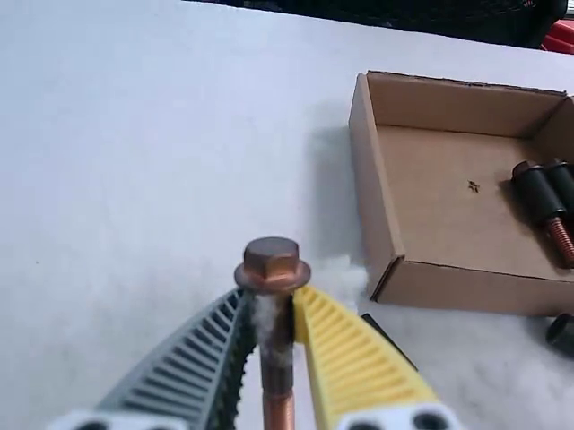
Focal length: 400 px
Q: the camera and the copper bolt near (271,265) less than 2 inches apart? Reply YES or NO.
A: NO
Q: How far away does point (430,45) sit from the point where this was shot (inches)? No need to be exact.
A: 16 inches
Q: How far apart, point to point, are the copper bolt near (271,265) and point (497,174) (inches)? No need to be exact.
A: 9 inches
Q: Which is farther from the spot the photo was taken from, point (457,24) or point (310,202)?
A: point (457,24)
